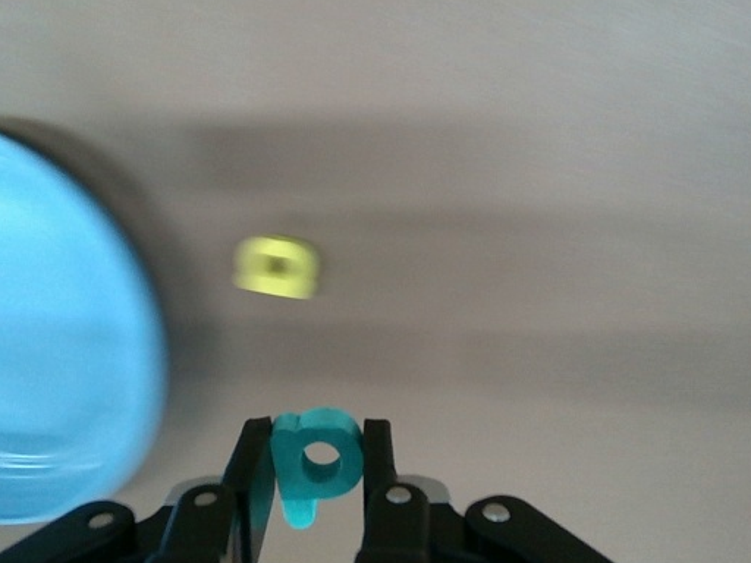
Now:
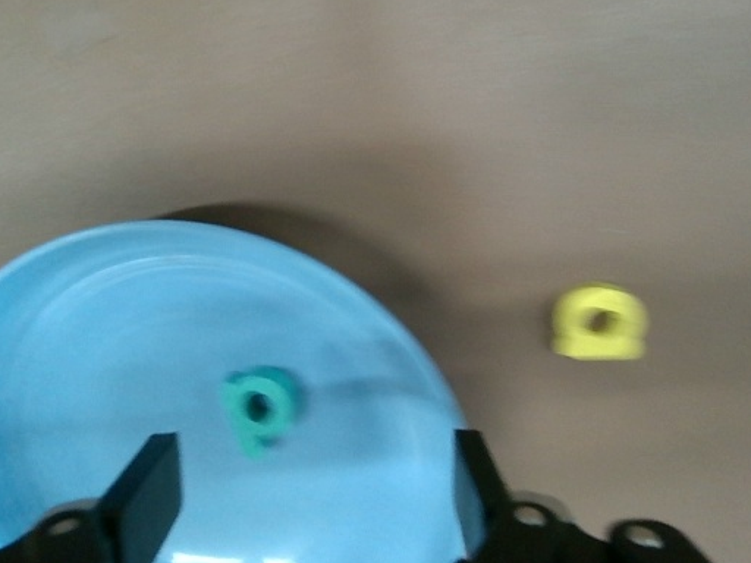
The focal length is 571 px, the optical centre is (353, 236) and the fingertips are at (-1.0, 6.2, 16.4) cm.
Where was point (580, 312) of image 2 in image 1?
[257, 256]
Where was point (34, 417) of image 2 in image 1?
out of view
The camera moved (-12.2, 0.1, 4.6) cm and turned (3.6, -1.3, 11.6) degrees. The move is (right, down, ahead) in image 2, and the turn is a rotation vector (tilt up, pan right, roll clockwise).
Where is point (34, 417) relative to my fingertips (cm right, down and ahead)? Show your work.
In image 1: out of view, so can't triangulate
Depth by eye ≈ 21.4 cm
Right of the camera ≈ -12.1 cm
Down from the camera ≈ 6.9 cm
From the fingertips = (right, down, depth) - fingertips = (-12.1, 6.9, 21.4) - (-1.0, 6.2, 16.4) = (-11.1, 0.7, 5.0) cm
Between the fingers? no
